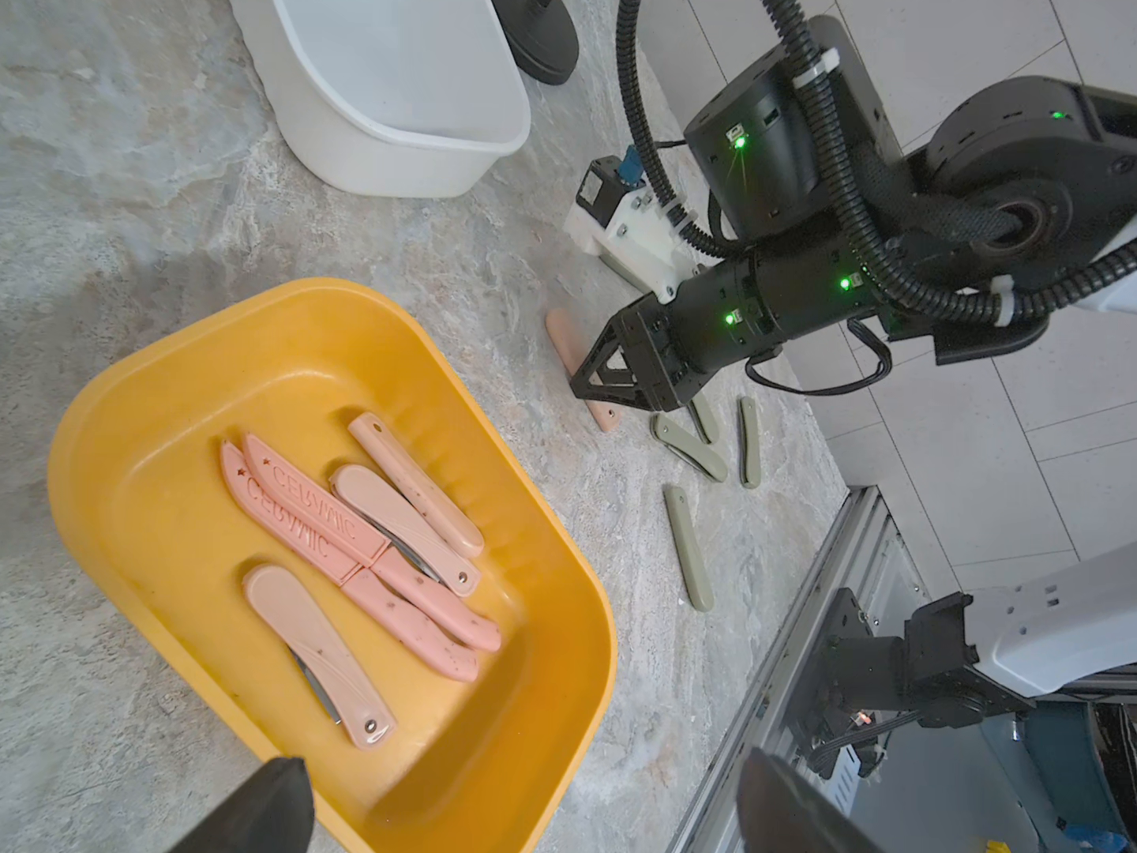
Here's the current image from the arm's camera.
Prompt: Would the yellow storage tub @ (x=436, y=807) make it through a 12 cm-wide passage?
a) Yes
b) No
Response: b)

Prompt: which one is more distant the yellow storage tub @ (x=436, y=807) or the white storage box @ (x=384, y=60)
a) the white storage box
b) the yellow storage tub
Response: a)

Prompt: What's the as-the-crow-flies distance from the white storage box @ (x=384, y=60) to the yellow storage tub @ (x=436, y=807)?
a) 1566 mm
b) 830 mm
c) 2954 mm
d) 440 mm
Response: d)

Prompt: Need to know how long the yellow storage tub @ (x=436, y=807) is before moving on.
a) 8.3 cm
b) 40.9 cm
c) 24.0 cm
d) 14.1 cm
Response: c)

